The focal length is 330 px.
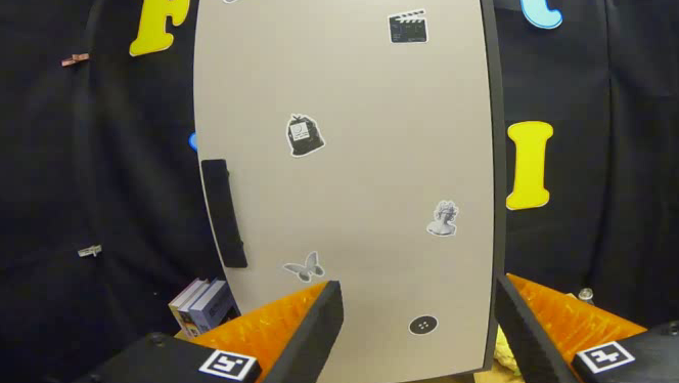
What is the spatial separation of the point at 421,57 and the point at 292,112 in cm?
15.3

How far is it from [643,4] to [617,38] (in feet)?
0.58

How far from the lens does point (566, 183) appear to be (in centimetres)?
86.6

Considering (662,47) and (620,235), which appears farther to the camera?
(620,235)

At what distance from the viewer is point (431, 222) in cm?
36.3

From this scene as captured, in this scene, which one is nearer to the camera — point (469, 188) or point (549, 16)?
point (469, 188)

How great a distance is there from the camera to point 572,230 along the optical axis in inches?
35.62

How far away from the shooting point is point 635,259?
747 millimetres

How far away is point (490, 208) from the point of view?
13.84 inches

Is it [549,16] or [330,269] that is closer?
[330,269]

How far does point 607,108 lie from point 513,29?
1.439ft

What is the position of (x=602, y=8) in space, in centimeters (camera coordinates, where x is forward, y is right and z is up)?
(69.7, 85.8, 68.6)

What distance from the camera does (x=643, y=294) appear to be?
2.303 feet

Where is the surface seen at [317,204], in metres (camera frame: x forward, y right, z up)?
(0.369, -0.025, -0.016)

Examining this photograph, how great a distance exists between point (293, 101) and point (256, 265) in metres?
0.22

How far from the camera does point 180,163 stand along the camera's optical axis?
87.8 centimetres

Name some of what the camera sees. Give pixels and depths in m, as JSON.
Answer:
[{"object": "dark vertical handle", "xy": [225, 212], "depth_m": 0.362}, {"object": "tall beige shoe cabinet", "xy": [352, 149], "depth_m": 0.351}]

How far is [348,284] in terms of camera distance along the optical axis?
39.2 cm
